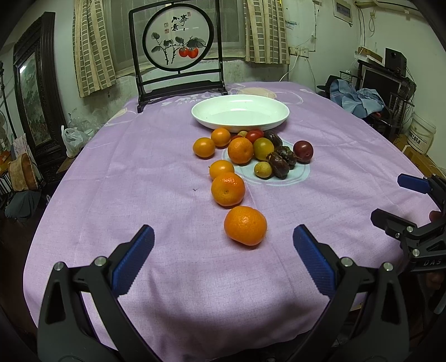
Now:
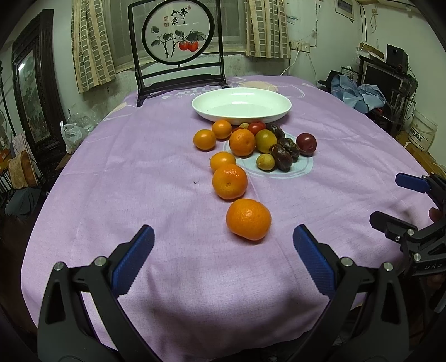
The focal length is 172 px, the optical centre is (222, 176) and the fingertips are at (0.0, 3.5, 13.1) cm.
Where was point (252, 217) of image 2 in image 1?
[248, 224]
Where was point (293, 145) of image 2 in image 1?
[290, 153]
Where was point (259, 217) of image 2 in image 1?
[254, 224]
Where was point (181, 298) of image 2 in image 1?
[181, 299]
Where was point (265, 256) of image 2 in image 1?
[261, 260]
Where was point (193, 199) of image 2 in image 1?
[192, 206]
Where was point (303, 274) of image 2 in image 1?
[298, 277]
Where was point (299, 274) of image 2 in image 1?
[293, 277]
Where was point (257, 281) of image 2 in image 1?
[254, 284]
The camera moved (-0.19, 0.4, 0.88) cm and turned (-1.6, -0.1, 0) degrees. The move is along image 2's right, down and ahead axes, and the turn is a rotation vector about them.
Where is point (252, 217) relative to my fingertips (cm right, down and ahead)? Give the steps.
Match in image 1: (248, 224)
Lens distortion: small
With the camera's turn undone = (248, 224) rotated by (1.6, 0.1, 0) degrees = (248, 219)
Disparity in x = 248 - 252 = -4 px, too small to triangulate
Depth by eye ~ 14.9 cm
Right of the camera = (x - centre x) * depth / focal length = (252 - 222) * 14.9 / 172 = 2.6 cm
Down from the camera = (y - centre y) * depth / focal length = (217 - 176) * 14.9 / 172 = 3.6 cm
From the fingertips = (right, down, depth) - fingertips = (2.6, 3.6, 14.9) - (0.0, 3.5, 13.1) = (2.6, 0.1, 1.8) cm
Would the fingertips close on that exact spot? no
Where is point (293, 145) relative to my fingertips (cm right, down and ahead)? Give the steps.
Match in image 1: (290, 153)
Lens distortion: small
With the camera's turn undone = (290, 153) rotated by (1.6, 0.1, 0) degrees = (291, 148)
Disparity in y = 148 - 145 = 3 px, too small to triangulate
Depth by eye ~ 25.0 cm
Right of the camera ~ 11.0 cm
Down from the camera ~ -4.8 cm
From the fingertips = (right, down, depth) - fingertips = (11.0, -4.8, 25.0) - (0.0, 3.5, 13.1) = (11.0, -8.3, 11.9) cm
Would the fingertips close on that exact spot? no
